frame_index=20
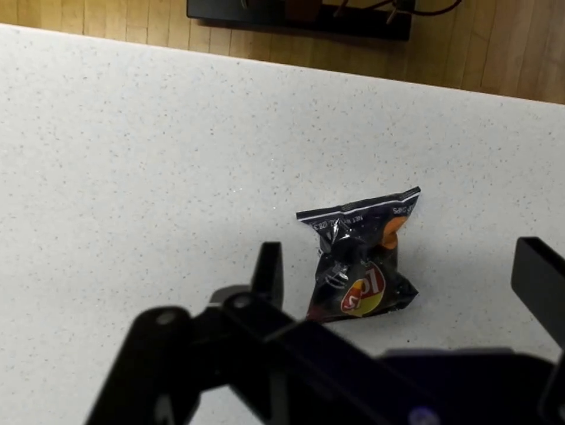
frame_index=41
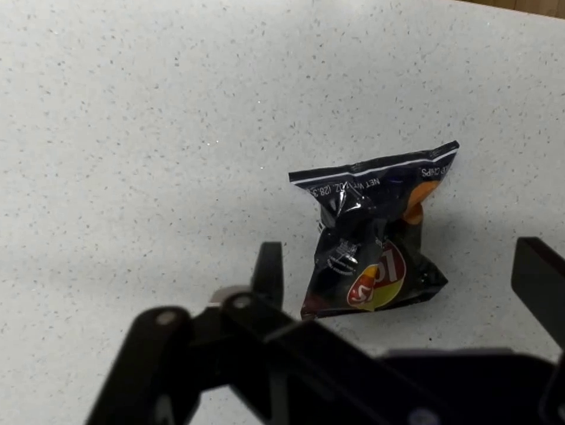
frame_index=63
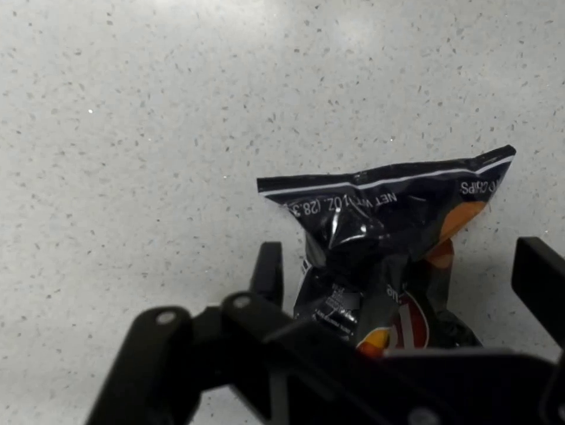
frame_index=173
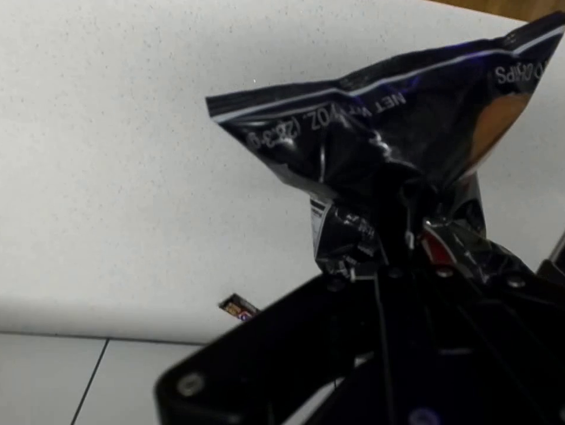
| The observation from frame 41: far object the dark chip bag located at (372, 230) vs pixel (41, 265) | Pixel (41, 265) |
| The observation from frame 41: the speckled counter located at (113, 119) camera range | 34.9 cm |
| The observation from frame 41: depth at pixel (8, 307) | 39.5 cm |
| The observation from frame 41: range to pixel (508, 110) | 33.9 cm |
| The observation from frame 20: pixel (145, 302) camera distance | 49.3 cm |
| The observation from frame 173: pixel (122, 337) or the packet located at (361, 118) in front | The packet located at (361, 118) |
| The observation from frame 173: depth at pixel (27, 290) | 73.3 cm |
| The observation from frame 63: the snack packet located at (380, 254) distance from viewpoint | 19.2 cm |
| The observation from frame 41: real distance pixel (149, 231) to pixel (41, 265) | 9.8 cm |
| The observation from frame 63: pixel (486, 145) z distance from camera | 24.4 cm |
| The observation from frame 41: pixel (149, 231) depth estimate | 37.4 cm |
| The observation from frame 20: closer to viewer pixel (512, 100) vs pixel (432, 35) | Pixel (512, 100) |
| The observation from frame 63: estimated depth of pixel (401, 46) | 23.5 cm |
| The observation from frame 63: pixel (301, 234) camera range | 25.7 cm |
